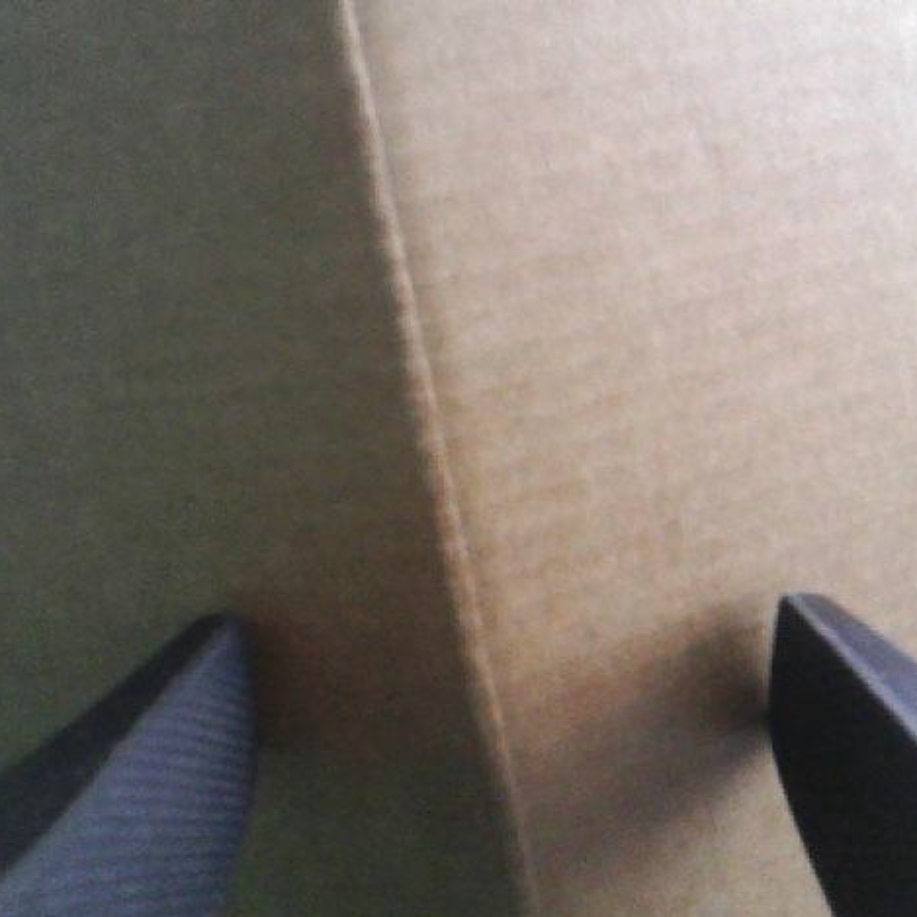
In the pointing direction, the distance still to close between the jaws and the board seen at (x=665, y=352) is 8 mm.
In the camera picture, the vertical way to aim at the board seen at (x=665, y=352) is up.
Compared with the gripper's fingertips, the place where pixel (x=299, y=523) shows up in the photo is higher.
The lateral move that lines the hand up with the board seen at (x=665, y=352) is 18 mm right.
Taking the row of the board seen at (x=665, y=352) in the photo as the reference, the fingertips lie below it.
